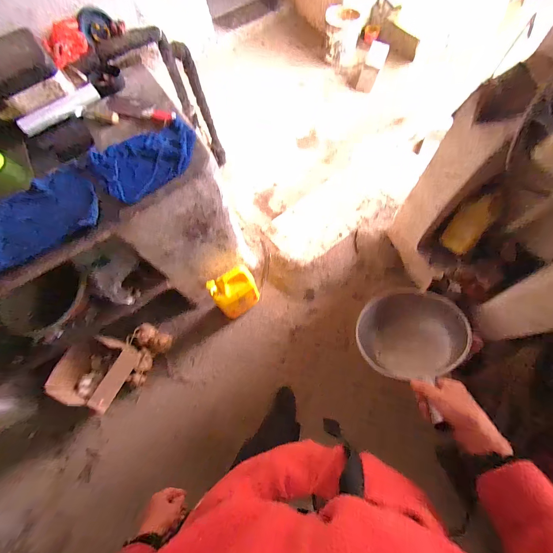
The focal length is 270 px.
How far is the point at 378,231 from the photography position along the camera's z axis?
1339 mm

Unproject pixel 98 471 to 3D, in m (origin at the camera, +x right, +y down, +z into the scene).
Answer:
(-0.726, 0.794, 1.113)

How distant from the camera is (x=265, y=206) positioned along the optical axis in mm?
1532

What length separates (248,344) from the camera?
1.280 metres

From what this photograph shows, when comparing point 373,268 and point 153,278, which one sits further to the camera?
point 373,268

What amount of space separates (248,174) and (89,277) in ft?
3.453

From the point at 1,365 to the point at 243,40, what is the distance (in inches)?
99.76

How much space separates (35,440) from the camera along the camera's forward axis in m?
1.224

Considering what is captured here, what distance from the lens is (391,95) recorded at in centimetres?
179.3

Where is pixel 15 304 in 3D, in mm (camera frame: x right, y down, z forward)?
(-794, 87, 828)

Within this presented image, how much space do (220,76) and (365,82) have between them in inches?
46.07

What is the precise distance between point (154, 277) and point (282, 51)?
2.139m

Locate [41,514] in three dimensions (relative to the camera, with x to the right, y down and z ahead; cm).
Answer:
(-89.8, 91.0, 104.1)

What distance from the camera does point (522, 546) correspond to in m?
0.291

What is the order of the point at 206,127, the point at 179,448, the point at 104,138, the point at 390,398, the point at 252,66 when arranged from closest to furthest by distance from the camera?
the point at 104,138
the point at 390,398
the point at 179,448
the point at 206,127
the point at 252,66

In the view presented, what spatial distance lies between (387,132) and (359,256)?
1019 mm

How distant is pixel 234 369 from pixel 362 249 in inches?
32.75

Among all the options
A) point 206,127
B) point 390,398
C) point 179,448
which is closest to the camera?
point 390,398

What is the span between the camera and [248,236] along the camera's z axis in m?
1.432

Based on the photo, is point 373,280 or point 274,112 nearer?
point 373,280

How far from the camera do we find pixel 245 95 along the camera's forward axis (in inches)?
93.62

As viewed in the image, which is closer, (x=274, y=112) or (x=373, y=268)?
(x=373, y=268)

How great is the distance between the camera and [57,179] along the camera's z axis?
76.3 centimetres
